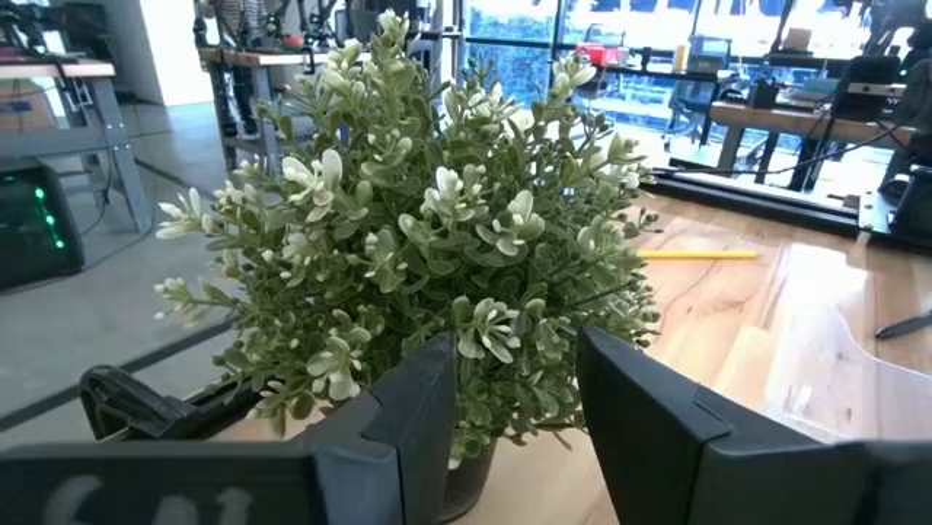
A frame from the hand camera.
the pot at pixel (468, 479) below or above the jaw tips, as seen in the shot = below
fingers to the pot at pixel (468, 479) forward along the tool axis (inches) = 3.5
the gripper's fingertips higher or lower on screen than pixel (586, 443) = higher
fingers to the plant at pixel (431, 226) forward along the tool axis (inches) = 1.7
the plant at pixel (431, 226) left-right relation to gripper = left
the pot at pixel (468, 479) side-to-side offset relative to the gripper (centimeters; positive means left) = 1.2
